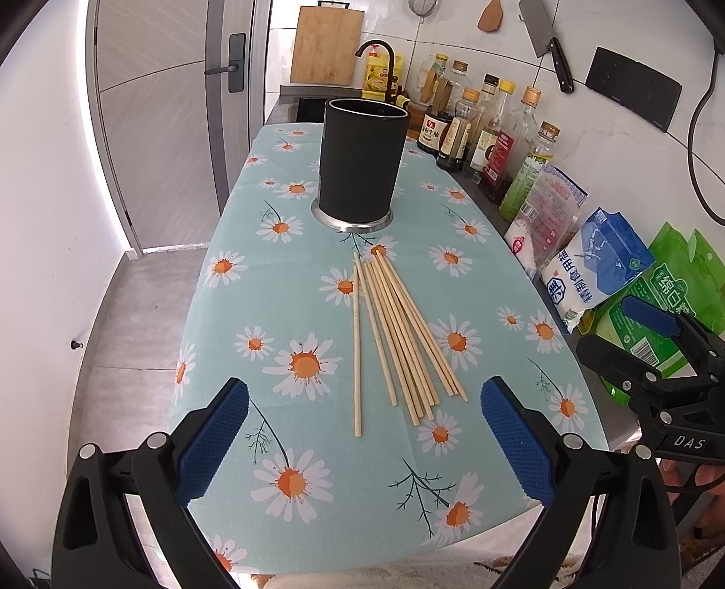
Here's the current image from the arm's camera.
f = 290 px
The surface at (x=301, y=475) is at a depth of 18.8 centimetres.
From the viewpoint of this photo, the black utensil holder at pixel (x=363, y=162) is 31.8 centimetres away.
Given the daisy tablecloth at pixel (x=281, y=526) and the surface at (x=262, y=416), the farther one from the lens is the surface at (x=262, y=416).
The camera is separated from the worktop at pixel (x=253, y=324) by 27.1 centimetres.
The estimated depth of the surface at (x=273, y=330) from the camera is 27.1 centimetres.
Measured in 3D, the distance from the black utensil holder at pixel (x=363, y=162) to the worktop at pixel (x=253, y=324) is 22.0 centimetres.
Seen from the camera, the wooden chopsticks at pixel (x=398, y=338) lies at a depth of 28.2 centimetres.
